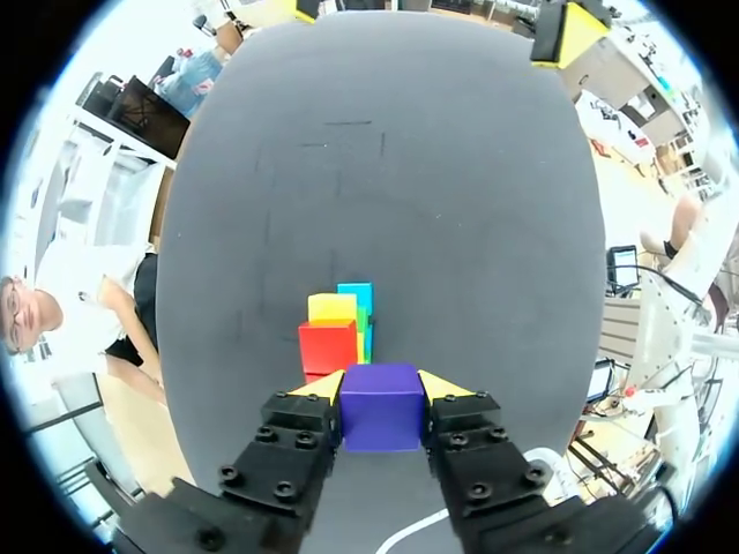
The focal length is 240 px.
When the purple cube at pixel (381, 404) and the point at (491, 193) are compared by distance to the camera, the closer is the purple cube at pixel (381, 404).
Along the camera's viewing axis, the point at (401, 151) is 255 mm out.
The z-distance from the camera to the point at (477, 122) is 253 mm.
